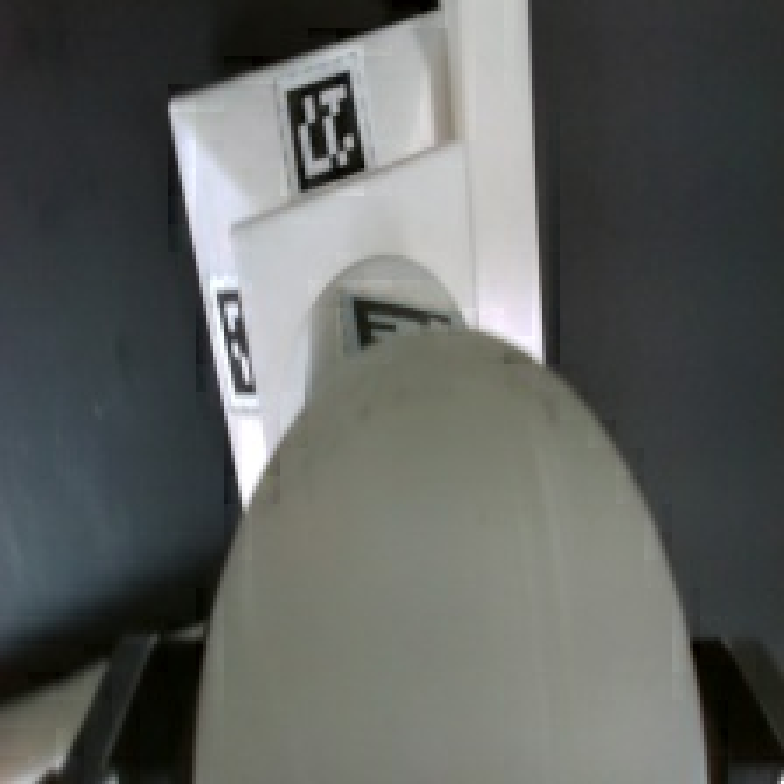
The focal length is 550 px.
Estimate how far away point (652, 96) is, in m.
0.202
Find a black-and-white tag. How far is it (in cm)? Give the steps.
Position in the image: (323, 106)
Edge pixels: (281, 130), (364, 116)
Apparent span = √((364 - 281)² + (130 - 116)²) = 84 px
Actual span ≈ 2.6 cm
Depth = focal length × actual span / apparent span = 550 × 2.6 / 84 = 17.0 cm
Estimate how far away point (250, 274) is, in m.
0.139
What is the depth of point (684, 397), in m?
0.229
